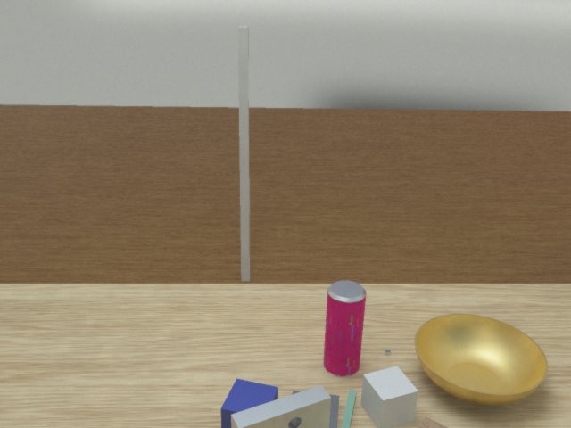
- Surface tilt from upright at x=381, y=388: 89 degrees
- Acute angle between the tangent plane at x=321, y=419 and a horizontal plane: 90 degrees
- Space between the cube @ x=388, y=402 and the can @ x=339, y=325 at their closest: 5.2 cm
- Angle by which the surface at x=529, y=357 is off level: 61 degrees
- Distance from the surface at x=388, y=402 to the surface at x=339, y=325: 12.1 cm
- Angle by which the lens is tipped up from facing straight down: 65 degrees
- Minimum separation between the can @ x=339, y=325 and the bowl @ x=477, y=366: 7.3 cm
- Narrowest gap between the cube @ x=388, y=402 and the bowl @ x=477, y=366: 3.5 cm
